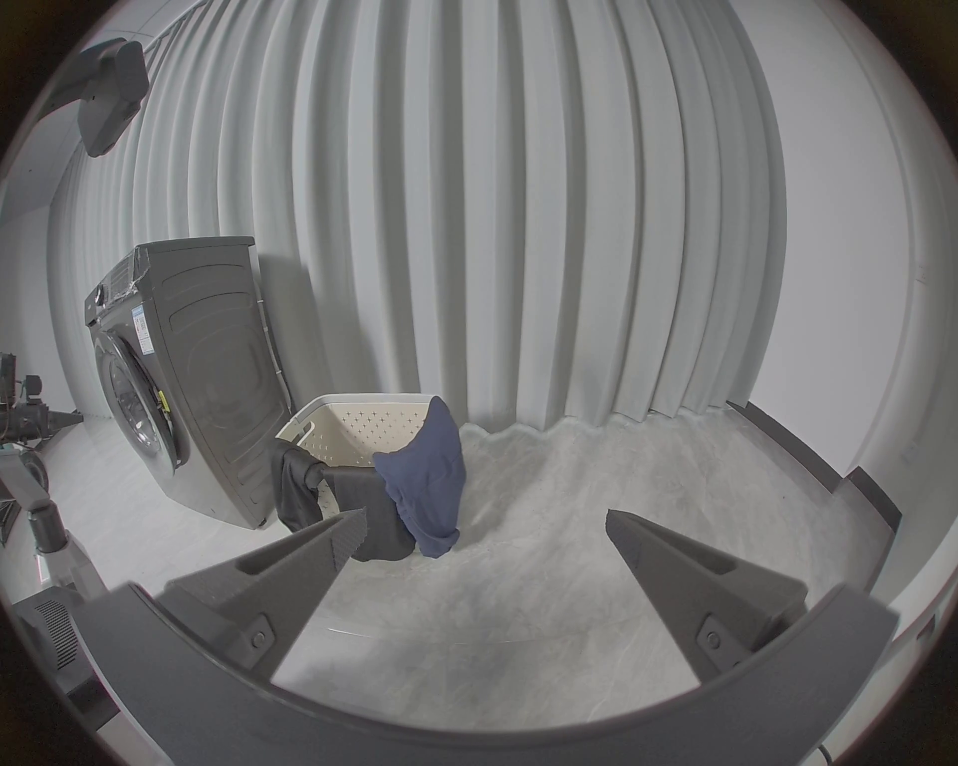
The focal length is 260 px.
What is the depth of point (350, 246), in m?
0.801
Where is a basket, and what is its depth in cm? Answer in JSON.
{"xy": [341, 429], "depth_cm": 70.8}
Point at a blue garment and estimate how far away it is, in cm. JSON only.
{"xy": [424, 475], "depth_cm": 43.5}
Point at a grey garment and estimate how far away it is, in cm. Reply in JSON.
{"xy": [357, 487], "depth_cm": 45.3}
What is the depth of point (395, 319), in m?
0.858
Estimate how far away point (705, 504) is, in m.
0.653
